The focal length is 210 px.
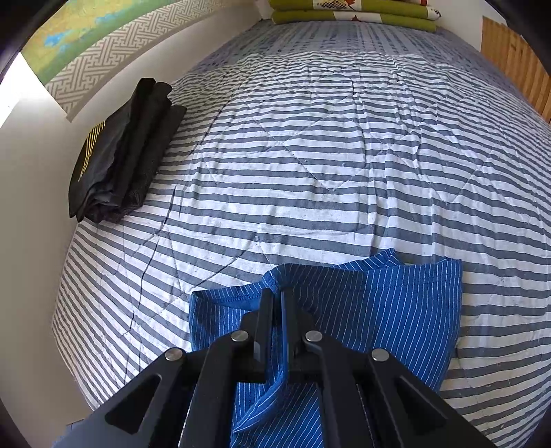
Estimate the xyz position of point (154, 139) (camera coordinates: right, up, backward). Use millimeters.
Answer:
(-203, 168, -287)

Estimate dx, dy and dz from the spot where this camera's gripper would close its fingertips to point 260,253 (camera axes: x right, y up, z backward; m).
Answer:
(-0.015, 0.024, -0.061)

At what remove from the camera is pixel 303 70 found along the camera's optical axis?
0.31m

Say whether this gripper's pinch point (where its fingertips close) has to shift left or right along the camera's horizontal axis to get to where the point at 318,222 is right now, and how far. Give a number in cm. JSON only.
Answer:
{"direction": "right", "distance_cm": 3.6}

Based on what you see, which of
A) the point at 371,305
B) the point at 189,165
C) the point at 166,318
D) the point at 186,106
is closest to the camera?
the point at 371,305

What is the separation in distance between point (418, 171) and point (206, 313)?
246 mm

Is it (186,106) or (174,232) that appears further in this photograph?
(186,106)

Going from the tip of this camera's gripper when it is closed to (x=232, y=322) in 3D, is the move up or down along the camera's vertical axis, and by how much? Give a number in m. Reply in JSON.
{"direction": "down", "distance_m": 0.032}

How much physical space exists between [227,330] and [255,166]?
17.5 cm

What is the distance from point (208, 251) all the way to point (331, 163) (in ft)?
0.51

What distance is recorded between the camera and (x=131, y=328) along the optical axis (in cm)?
19.9

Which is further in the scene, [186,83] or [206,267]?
[186,83]

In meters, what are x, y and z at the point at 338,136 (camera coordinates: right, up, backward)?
(0.072, 0.119, -0.218)

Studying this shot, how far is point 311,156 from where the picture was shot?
0.711 feet

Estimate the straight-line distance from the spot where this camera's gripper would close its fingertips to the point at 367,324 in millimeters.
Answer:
70

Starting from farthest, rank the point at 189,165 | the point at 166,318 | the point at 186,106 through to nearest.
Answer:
the point at 186,106 → the point at 189,165 → the point at 166,318

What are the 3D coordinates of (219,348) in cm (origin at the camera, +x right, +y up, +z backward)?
(-2.0, -3.9, -6.7)

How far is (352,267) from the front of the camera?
0.520 ft

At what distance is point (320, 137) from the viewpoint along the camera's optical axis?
0.22 meters

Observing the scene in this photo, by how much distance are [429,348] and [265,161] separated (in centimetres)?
24.2

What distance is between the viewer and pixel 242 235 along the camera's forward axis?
8.00 inches

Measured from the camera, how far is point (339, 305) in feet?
0.48

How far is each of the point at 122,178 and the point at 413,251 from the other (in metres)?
0.36

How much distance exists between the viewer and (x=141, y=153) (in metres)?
0.26

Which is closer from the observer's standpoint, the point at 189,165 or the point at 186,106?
the point at 189,165

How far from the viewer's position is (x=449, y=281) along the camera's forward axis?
0.13 m

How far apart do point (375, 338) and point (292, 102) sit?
0.31m
